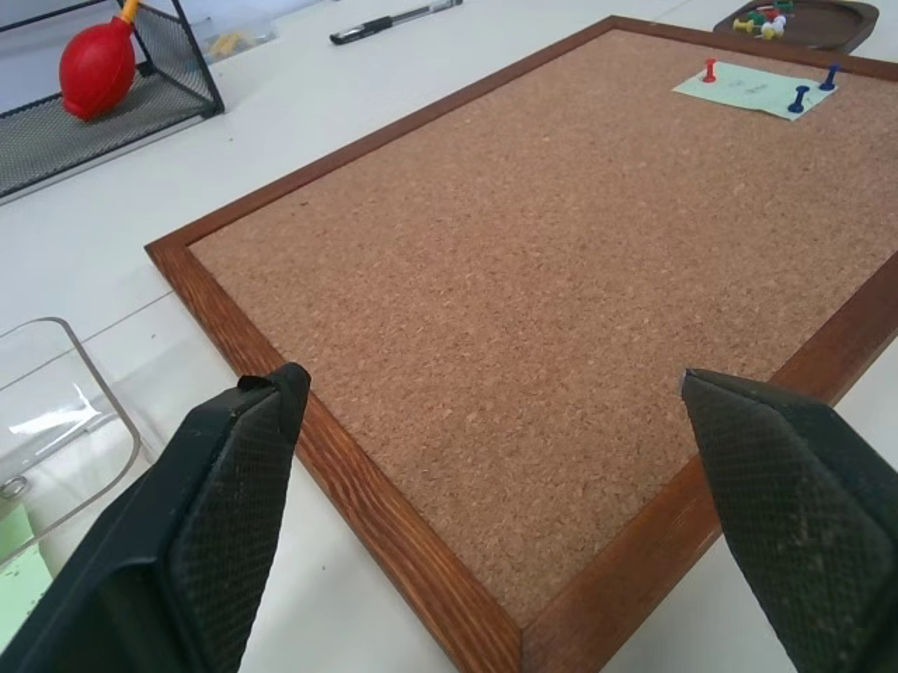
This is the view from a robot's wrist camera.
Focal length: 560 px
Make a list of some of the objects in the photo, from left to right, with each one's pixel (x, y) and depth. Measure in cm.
- red rubber air blower: [97, 68]; 44.6 cm
- black mesh tray: [173, 87]; 49.9 cm
- black pen: [368, 28]; 53.2 cm
- framed cork board: [496, 297]; 23.2 cm
- green paper note: [744, 87]; 32.7 cm
- brown tray: [843, 27]; 36.8 cm

